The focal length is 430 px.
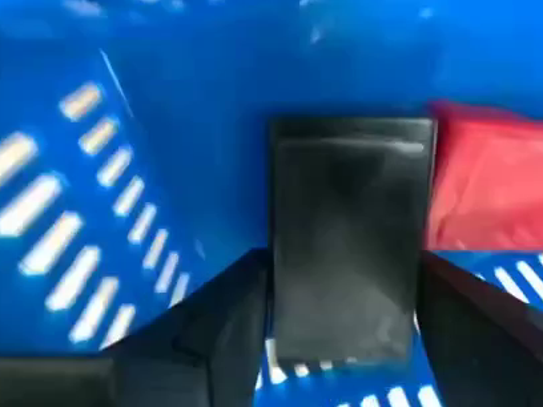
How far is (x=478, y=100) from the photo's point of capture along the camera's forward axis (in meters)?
0.130

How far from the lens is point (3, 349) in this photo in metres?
0.088

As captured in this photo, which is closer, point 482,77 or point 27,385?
point 27,385

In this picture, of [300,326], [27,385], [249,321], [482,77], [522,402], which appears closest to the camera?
[27,385]

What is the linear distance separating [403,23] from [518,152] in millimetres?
49

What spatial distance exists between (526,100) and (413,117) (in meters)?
0.067

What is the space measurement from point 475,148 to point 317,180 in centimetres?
5.3

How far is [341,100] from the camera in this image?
127 millimetres

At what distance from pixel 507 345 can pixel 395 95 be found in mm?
84

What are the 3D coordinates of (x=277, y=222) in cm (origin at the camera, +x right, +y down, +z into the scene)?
(0.1, 0.4, 9.7)

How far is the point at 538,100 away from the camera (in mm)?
132

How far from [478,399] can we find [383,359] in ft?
0.115

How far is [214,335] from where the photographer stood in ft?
0.218

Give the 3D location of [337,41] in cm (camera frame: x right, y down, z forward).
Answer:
(1.9, -4.5, 12.0)

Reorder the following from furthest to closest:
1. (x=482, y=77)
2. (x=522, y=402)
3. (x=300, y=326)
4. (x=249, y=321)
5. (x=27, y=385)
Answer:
(x=482, y=77)
(x=300, y=326)
(x=249, y=321)
(x=522, y=402)
(x=27, y=385)

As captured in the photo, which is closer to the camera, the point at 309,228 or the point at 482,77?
the point at 309,228

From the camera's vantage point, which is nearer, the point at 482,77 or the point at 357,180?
the point at 357,180

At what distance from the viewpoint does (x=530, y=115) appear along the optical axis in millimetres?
133

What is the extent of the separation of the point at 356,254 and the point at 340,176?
0.74 inches

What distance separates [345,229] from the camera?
96 millimetres

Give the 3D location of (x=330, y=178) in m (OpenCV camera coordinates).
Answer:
(0.013, -0.005, 0.093)

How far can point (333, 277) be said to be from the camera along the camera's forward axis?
0.328ft

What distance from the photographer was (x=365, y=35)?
0.119 m
